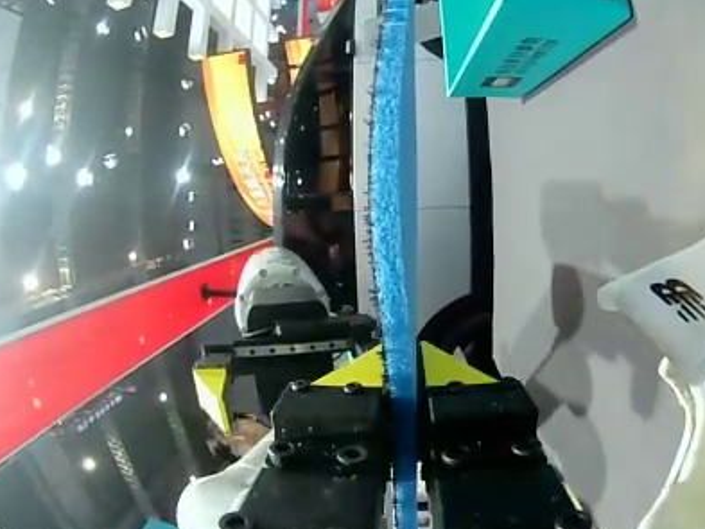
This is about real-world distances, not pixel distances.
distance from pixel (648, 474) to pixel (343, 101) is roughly 105.1 inches
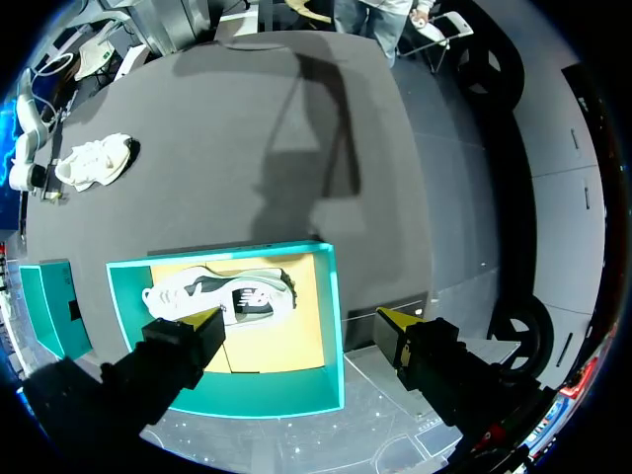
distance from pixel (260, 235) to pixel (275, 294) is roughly 5.3 inches
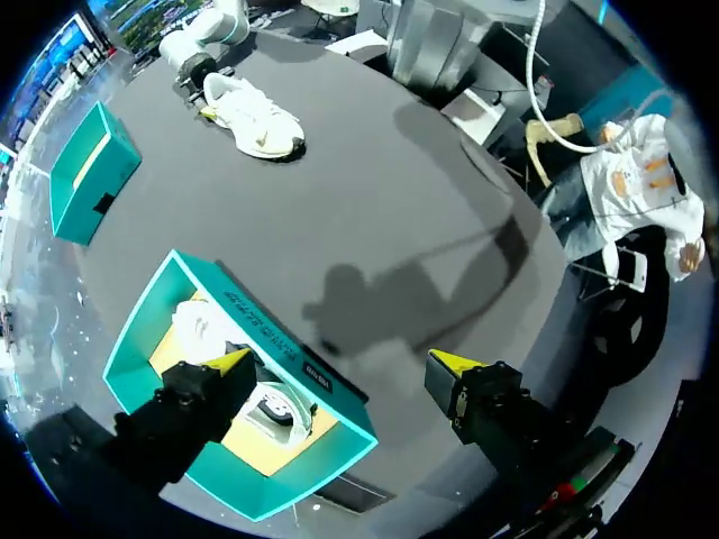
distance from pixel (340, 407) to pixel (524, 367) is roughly 63.1 inches
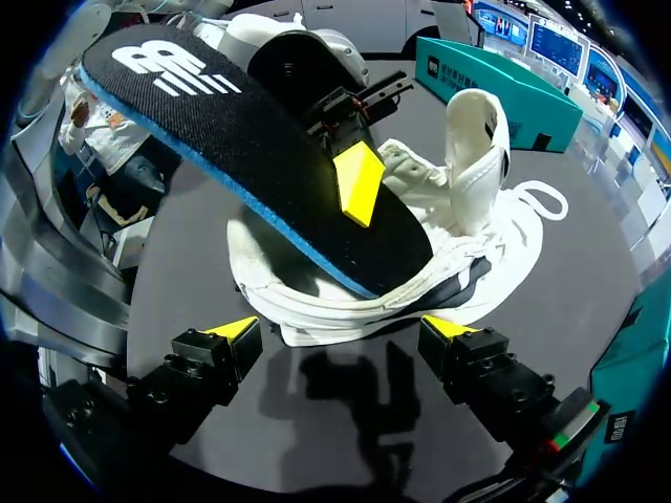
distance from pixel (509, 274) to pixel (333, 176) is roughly 6.3 inches
